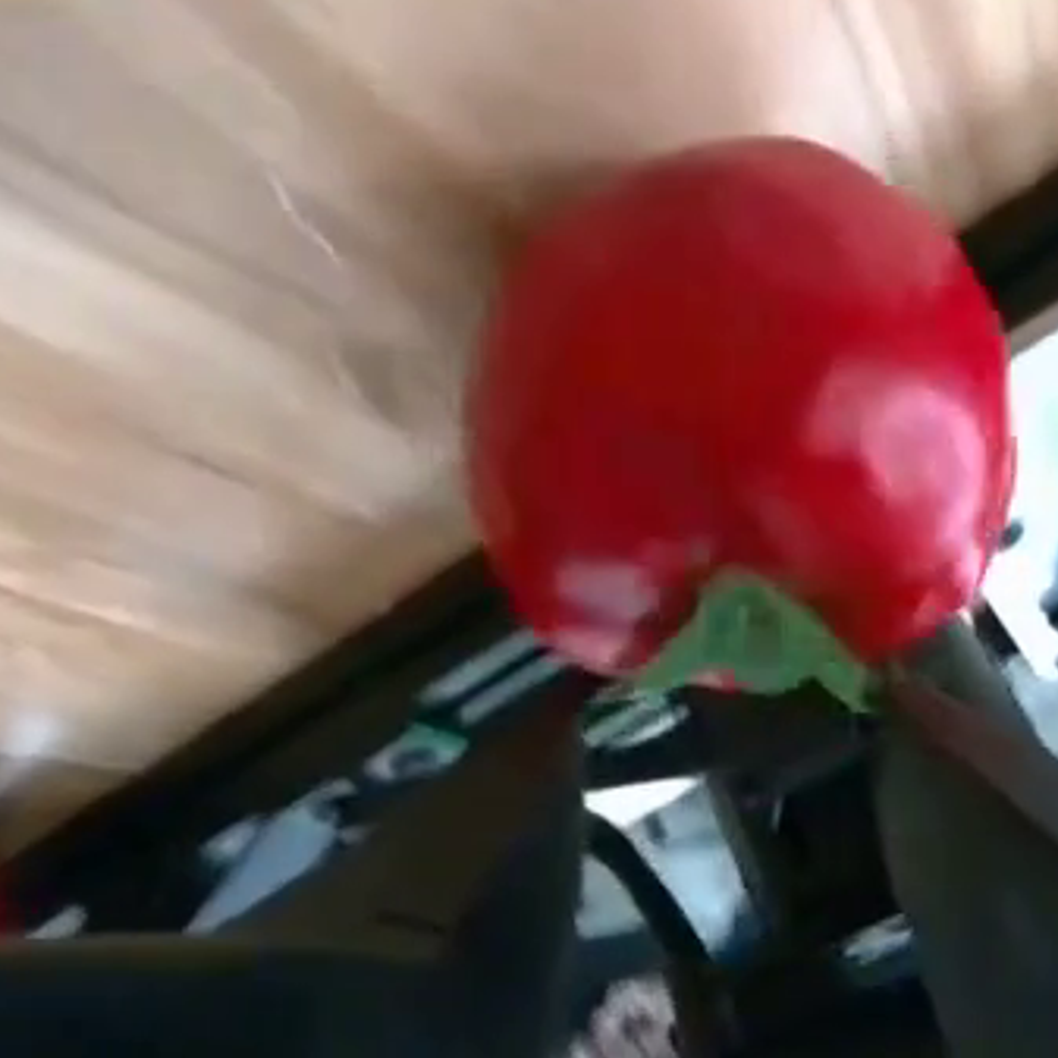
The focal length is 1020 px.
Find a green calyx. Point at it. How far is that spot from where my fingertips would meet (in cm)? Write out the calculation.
Where the fingertips would meet: at (751, 728), depth ≈ 10.9 cm
Green calyx: at (755, 642), depth ≈ 9.4 cm
Forward = object depth − fingertip depth = 9.4 − 10.9 = -1.5 cm
Right of the fingertips ≈ -0.1 cm
Down from the fingertips ≈ -1.0 cm
Straight-line distance = √(forward² + right² + down²) = √((-1.5)² + (-0.1)² + (-1.0)²) = 1.8 cm
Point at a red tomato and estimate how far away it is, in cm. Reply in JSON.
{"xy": [742, 419], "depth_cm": 9.4}
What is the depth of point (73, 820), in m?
0.215
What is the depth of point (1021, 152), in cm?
15.9
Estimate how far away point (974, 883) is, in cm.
8.1
